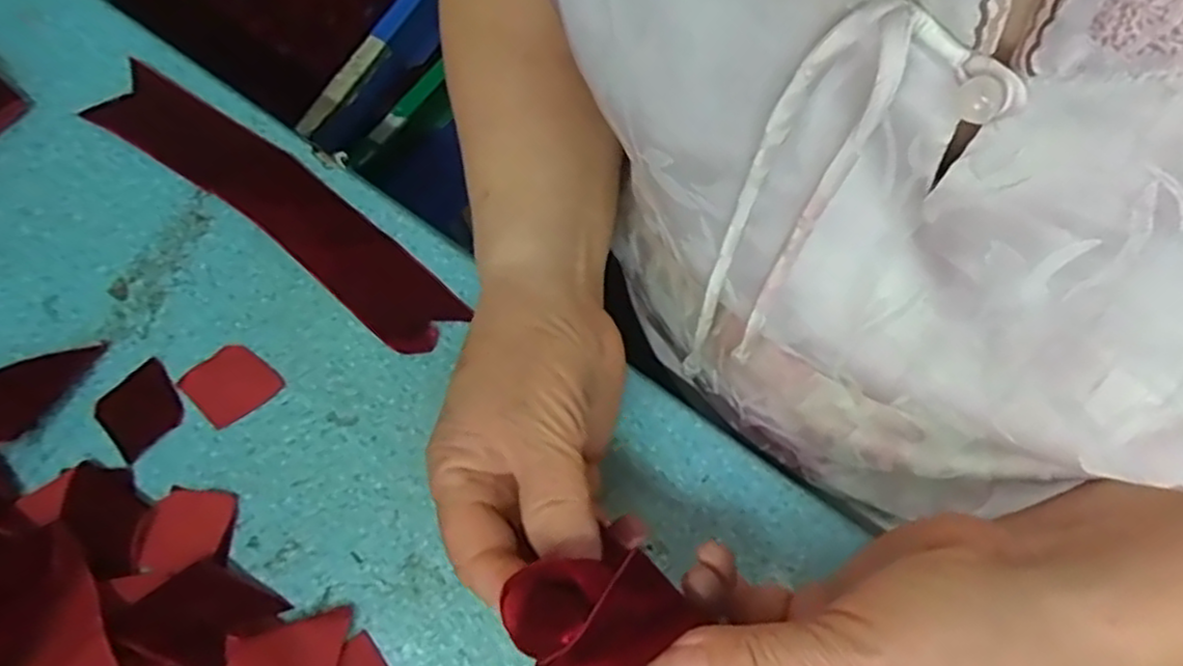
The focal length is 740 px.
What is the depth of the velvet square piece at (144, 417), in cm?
33.1
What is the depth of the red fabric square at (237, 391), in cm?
33.3
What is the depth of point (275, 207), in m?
0.353
